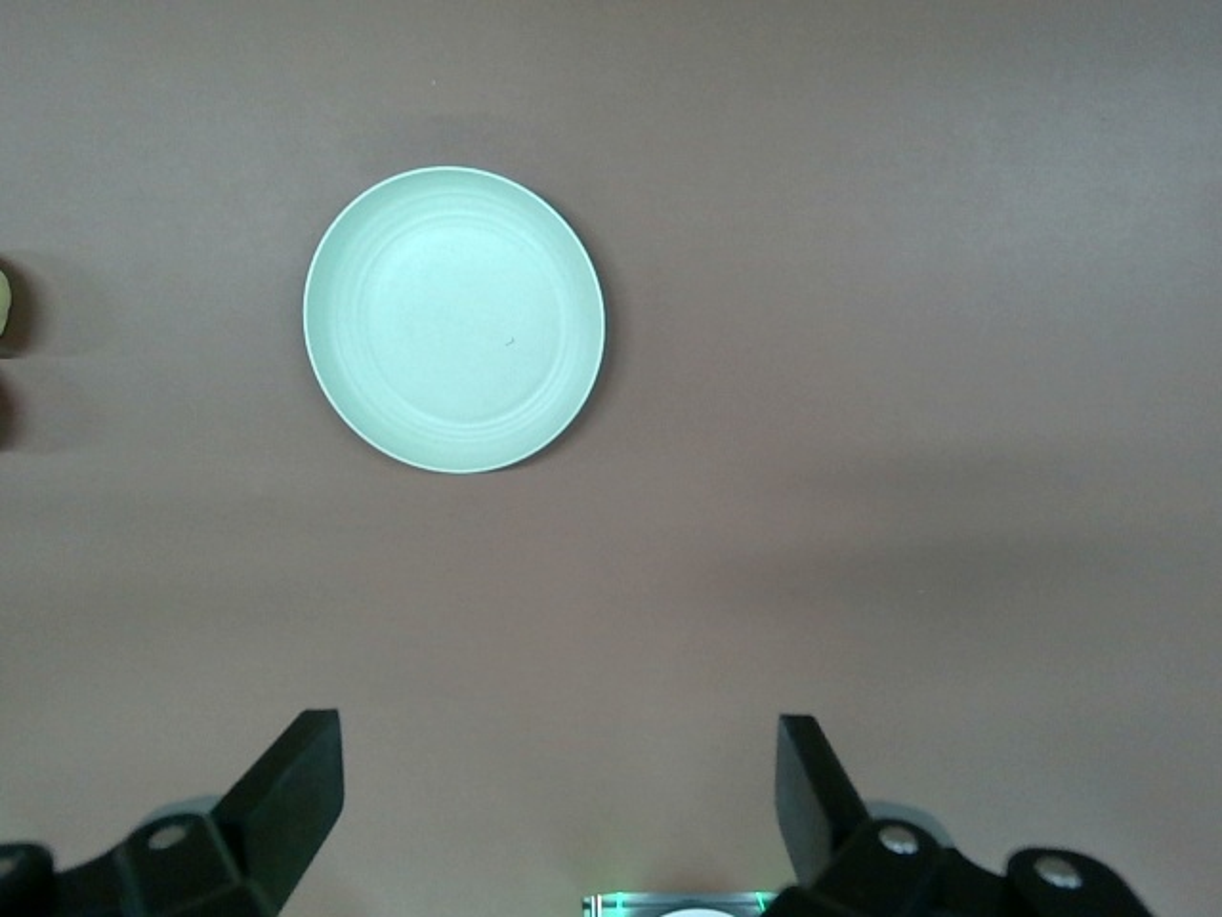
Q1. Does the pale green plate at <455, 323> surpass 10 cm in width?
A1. yes

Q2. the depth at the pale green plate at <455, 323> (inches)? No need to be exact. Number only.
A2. 22

